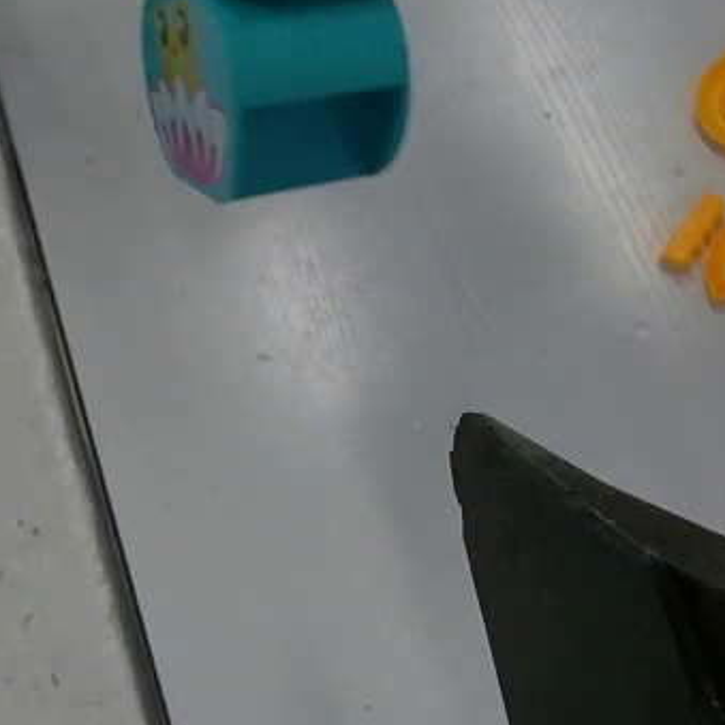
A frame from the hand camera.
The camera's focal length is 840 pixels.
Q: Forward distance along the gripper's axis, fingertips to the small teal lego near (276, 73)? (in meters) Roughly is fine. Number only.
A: 0.03
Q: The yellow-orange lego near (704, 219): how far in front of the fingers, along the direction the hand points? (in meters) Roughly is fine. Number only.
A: 0.18
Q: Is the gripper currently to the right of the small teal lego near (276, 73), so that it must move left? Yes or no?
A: no
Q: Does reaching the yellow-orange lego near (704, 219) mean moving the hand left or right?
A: right
